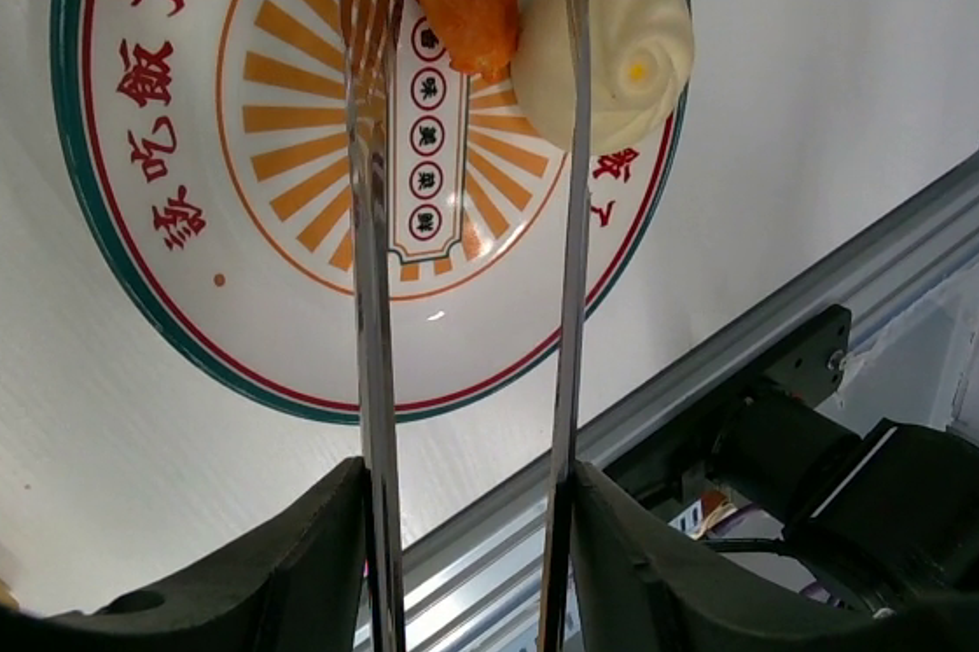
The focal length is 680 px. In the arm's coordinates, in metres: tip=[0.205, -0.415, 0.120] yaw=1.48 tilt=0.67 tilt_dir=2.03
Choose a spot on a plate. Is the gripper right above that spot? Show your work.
Plate: pixel (200, 95)
Spot straight below the gripper: (302, 314)
Error right in the picture ~ -0.020 m
Error up in the picture ~ 0.067 m
Picture right, in the arm's axes = (cos(yaw), sin(yaw)) = (cos(1.48), sin(1.48)) = (0.091, 0.996)
Picture up, in the arm's axes = (-sin(yaw), cos(yaw)) = (-0.996, 0.091)
Move = error right * picture right + error up * picture up = -0.020 * (0.091, 0.996) + 0.067 * (-0.996, 0.091) = (-0.069, -0.014) m
New position = tip + move = (0.205, -0.415) + (-0.069, -0.014) = (0.136, -0.429) m
Length of the move = sqrt((-0.069)**2 + (-0.014)**2) = 0.070 m
Lined up (within 0.02 m)? 0.070 >= 0.02, so no
